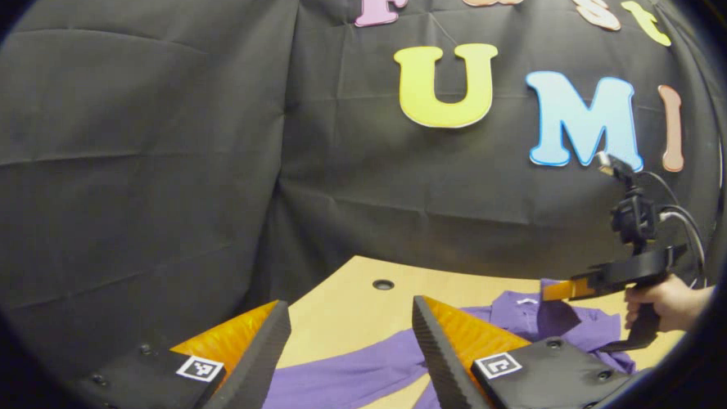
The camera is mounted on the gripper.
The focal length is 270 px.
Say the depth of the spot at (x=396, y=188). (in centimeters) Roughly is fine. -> 88 centimeters
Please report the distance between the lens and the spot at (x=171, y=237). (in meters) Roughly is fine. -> 0.71 meters
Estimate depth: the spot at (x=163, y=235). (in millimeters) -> 677 millimeters
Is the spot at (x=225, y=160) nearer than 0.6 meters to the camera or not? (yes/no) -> no
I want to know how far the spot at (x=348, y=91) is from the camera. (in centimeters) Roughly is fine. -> 95 centimeters
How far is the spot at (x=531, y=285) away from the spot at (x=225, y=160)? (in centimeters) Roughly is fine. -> 117 centimeters
